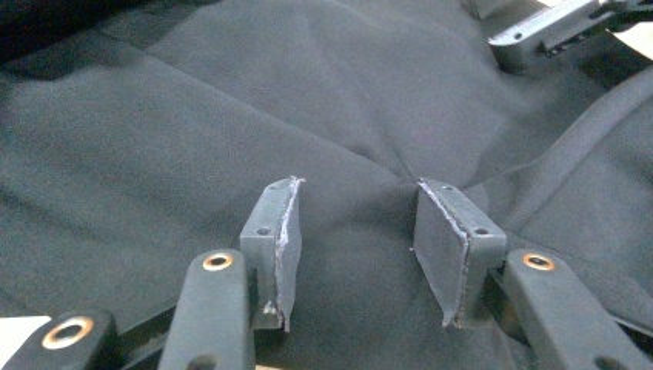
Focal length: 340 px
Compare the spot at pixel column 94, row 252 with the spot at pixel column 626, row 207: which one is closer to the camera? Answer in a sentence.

For the spot at pixel column 94, row 252 versus the spot at pixel column 626, row 207, closer to the camera is the spot at pixel column 94, row 252.

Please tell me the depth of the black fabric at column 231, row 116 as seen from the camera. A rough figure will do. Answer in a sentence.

From the lens, the black fabric at column 231, row 116 is about 5 inches away.

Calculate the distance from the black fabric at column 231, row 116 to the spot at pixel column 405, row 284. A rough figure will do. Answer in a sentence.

The direct distance between the black fabric at column 231, row 116 and the spot at pixel column 405, row 284 works out to 3 inches.

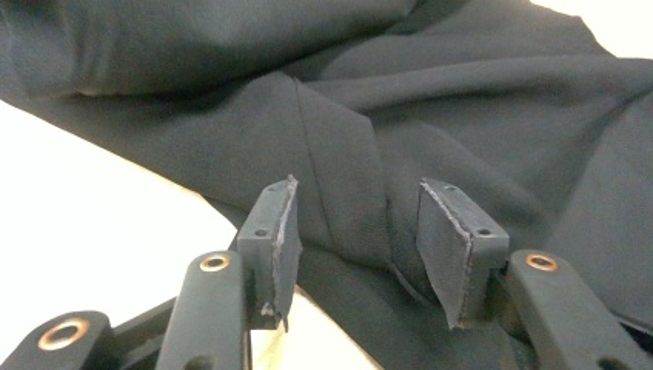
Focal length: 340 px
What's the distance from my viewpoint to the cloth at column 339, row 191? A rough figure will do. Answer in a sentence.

Relative to the camera, the cloth at column 339, row 191 sits at a depth of 4 inches.

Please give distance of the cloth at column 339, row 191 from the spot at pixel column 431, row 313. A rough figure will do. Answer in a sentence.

Going straight from the cloth at column 339, row 191 to the spot at pixel column 431, row 313 covers 2 inches.

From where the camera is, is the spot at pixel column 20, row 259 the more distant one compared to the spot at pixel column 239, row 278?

yep

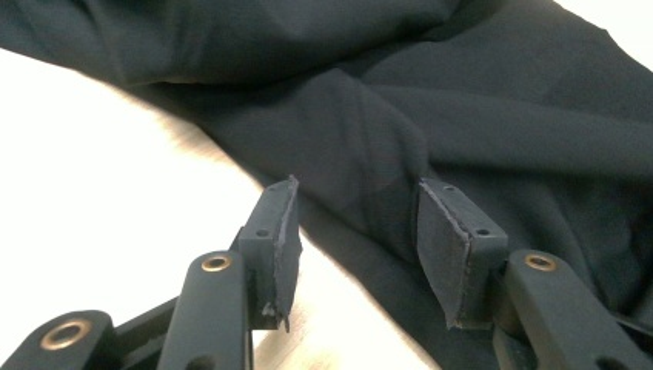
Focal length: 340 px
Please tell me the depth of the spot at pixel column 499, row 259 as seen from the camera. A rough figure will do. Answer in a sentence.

The depth of the spot at pixel column 499, row 259 is 3 inches.

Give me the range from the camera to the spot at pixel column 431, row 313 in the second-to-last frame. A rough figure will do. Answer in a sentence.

The camera is separated from the spot at pixel column 431, row 313 in the second-to-last frame by 4 inches.

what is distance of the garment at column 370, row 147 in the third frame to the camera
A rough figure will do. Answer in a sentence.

The garment at column 370, row 147 in the third frame sits 4 inches from the camera.

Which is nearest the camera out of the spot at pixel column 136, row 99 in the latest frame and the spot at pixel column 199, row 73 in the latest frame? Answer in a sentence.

Of the spot at pixel column 136, row 99 in the latest frame and the spot at pixel column 199, row 73 in the latest frame, the lower depth value goes to the spot at pixel column 199, row 73 in the latest frame.

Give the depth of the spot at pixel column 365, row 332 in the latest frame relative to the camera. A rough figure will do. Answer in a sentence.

The estimated depth of the spot at pixel column 365, row 332 in the latest frame from the camera is 4 inches.

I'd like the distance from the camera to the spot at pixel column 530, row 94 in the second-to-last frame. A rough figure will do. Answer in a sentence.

The spot at pixel column 530, row 94 in the second-to-last frame has a depth from the camera of 6 inches.

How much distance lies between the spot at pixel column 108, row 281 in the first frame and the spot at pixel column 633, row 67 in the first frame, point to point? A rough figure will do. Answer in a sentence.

A string stretched from the spot at pixel column 108, row 281 in the first frame to the spot at pixel column 633, row 67 in the first frame would measure 11 inches.

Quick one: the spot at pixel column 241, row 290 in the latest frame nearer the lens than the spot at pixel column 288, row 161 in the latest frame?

yep

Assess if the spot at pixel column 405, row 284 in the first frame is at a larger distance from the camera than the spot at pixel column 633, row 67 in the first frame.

nope

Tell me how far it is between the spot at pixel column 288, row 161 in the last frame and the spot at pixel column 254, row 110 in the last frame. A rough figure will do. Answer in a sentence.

In the real scene, the spot at pixel column 288, row 161 in the last frame and the spot at pixel column 254, row 110 in the last frame are separated by 1 inch, point to point.

